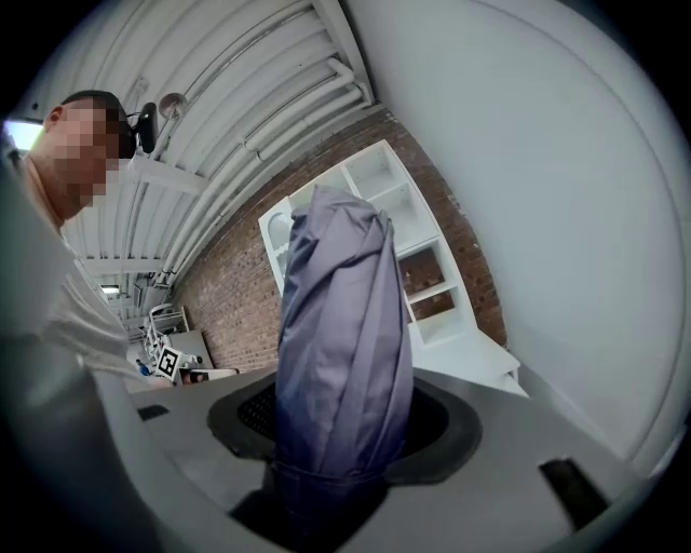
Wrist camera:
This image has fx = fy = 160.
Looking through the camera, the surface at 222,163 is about 126.9 cm away.
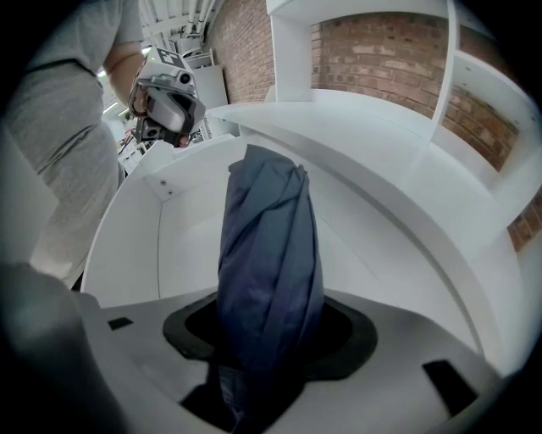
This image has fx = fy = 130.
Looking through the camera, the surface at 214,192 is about 26.8 cm away.
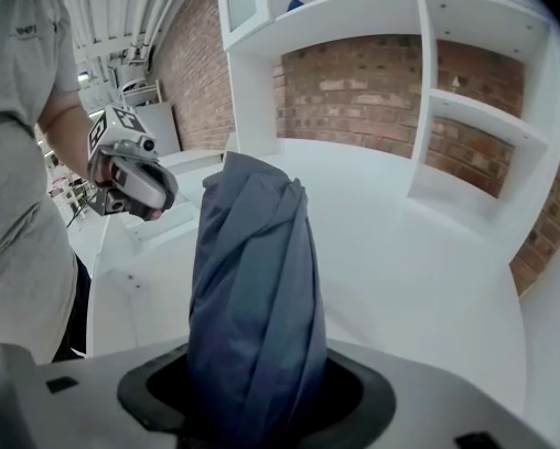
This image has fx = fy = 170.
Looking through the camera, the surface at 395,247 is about 24.2 cm away.
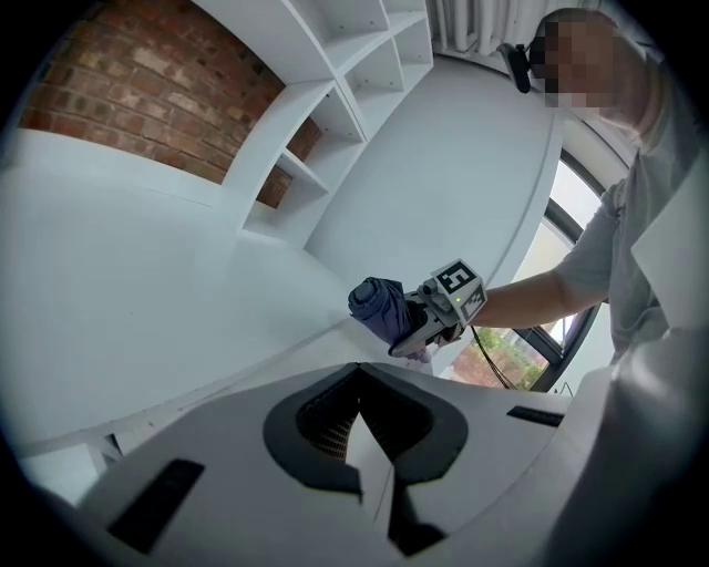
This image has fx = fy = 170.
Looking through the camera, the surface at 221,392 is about 9.7 cm away.
